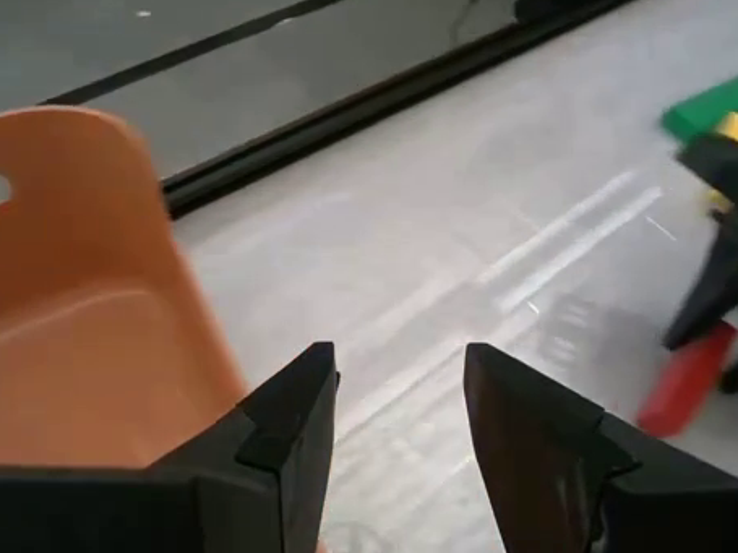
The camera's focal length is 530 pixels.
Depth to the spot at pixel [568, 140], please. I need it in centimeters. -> It's 40.7 cm away.
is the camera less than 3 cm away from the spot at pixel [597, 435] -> No
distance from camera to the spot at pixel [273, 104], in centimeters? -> 163.5 cm or so.
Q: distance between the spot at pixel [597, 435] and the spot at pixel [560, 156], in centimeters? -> Around 36.5 cm, point to point.
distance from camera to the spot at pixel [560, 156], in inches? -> Roughly 15.6 in from the viewpoint.
